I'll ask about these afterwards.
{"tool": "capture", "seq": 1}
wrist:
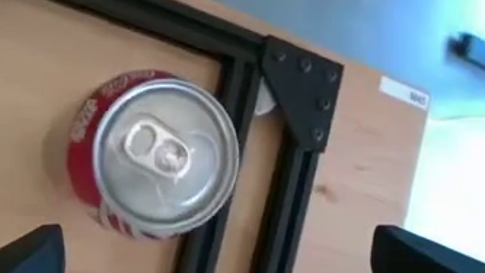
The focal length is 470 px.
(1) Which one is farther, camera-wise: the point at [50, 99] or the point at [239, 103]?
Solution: point at [239, 103]
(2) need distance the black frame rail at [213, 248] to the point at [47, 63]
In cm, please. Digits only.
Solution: 14.5
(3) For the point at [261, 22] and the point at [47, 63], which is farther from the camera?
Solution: point at [261, 22]
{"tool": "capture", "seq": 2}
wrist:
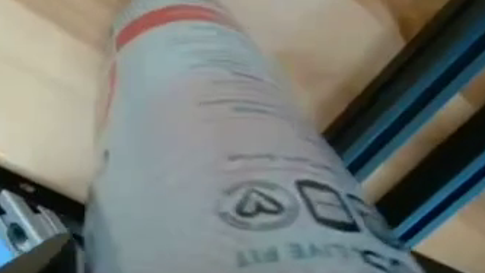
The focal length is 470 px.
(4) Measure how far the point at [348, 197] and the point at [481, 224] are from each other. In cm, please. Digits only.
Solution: 21.8
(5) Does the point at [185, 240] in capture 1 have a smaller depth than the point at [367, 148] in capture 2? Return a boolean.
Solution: False
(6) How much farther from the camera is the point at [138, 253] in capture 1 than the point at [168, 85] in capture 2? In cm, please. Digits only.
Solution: 17.0
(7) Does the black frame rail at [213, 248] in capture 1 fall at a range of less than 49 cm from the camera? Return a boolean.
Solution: True
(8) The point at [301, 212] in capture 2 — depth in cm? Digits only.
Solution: 7.3
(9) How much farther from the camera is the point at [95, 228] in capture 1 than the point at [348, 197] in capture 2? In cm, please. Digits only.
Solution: 18.3
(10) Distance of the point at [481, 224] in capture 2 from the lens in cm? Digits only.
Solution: 26.8
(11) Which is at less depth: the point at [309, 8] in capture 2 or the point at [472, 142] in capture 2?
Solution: point at [309, 8] in capture 2
